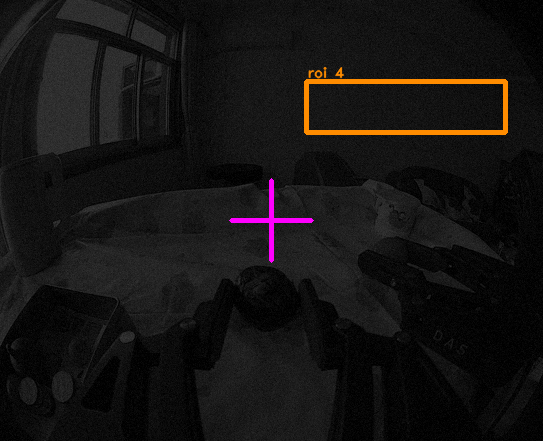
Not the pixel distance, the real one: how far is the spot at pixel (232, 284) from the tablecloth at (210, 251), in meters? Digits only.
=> 0.216
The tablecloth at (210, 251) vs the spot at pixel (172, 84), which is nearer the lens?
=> tablecloth at (210, 251)
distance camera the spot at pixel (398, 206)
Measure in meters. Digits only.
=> 0.342
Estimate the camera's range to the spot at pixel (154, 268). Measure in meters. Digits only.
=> 0.264
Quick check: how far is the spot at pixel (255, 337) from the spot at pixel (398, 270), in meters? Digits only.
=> 0.141
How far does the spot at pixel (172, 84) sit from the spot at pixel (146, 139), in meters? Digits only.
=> 0.774
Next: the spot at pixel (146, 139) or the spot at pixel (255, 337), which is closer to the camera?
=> spot at pixel (255, 337)
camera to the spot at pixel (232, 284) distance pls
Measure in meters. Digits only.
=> 0.115
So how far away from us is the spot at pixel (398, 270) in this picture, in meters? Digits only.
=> 0.111
